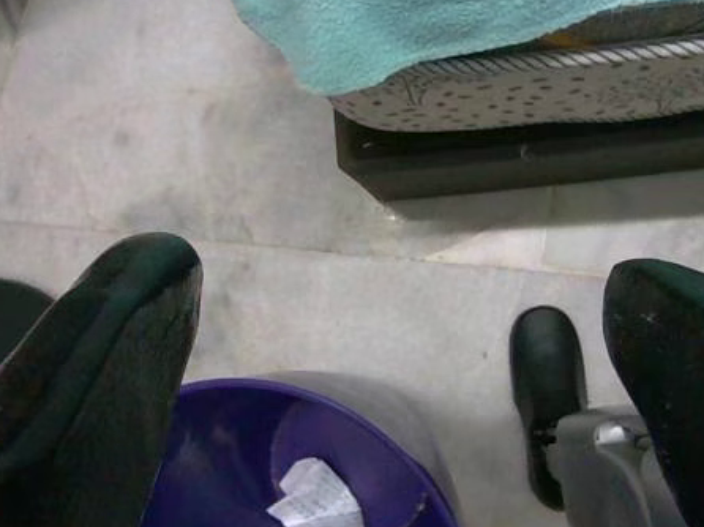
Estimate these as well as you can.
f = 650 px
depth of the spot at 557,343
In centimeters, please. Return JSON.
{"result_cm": 55.0}
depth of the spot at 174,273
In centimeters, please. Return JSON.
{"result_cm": 8.9}
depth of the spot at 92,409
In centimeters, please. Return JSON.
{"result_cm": 6.5}
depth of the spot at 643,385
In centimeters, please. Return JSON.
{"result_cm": 9.3}
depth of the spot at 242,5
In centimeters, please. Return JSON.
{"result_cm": 28.0}
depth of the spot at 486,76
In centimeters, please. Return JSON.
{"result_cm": 31.5}
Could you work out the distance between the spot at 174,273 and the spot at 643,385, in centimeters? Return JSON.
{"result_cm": 6.9}
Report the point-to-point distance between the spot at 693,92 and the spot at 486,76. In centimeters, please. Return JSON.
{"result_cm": 13.2}
